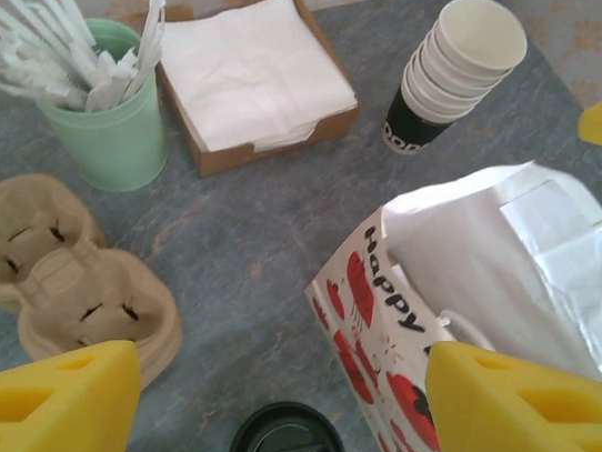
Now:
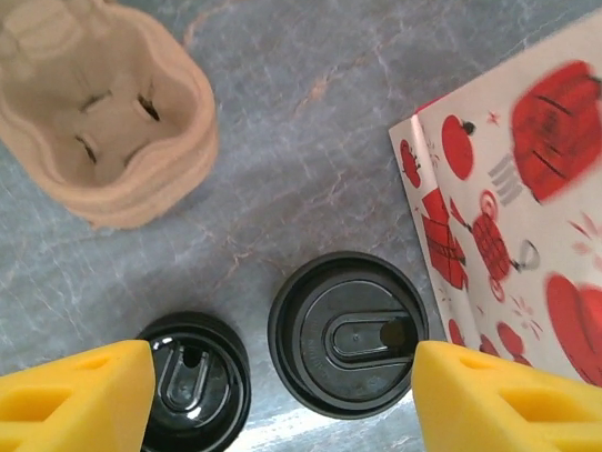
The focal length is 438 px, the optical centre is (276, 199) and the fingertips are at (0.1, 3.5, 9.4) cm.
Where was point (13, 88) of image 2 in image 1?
[37, 316]
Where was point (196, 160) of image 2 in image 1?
[166, 348]
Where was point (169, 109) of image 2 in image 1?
[144, 312]
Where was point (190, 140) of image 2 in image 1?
[161, 337]
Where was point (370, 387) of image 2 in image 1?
out of view
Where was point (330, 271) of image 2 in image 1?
[265, 421]
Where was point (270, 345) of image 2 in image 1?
out of view
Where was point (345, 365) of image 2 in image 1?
out of view
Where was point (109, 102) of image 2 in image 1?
[100, 311]
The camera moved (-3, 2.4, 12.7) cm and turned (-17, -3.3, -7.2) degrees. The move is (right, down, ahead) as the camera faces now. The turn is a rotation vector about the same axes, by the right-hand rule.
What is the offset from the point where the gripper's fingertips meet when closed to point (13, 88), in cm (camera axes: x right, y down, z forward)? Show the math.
In image 1: (37, 316)
Lens distortion: small
Corrected for the turn = (37, 316) rotated by (17, 3.3, 7.2) degrees = (70, 155)
Disparity in y = 155 − 88 = 67 px
Pixels from centre = 155 − 199 = -44 px
Depth = (focal length × move down − pixels from centre × move ahead) / disparity = (438 × 2.4 − (-44) × 12.7) / 67 = (1051.2 − (-558.8)) / 67 = 1610 / 67 = 24.0 cm
Right of the camera ≈ -14.6 cm
Down from the camera ≈ -6.2 cm
From the fingertips = (right, down, depth) − fingertips = (-14.6, -6.2, 24.0) − (0.1, 3.5, 9.4) = (-14.7, -9.7, 14.6) cm
Is that point where the fingertips would close? no
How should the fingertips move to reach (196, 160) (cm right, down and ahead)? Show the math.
In image 1: (166, 348)
Lens distortion: small
Corrected for the turn = (166, 348) rotated by (17, 3.3, 7.2) degrees = (188, 200)
Disparity in y = 200 − 160 = 40 px
Pixels from centre = 200 − 199 = 1 px
Depth = (focal length × move down − pixels from centre × move ahead) / disparity = (438 × 2.4 − 1 × 12.7) / 40 = (1051.2 − 12.7) / 40 = 1038.5 / 40 = 26.0 cm
Right of the camera = (x − centre x) × depth / focal length = (196 − 276) × 26.0 / 438 = -4.7 cm
Down from the camera = (y − centre y) × depth / focal length = (160 − 199) × 26.0 / 438 = -2.3 cm
From the fingertips = (right, down, depth) − fingertips = (-4.7, -2.3, 26.0) − (0.1, 3.5, 9.4) = (-4.8, -5.8, 16.6) cm
Is that point where the fingertips would close? no
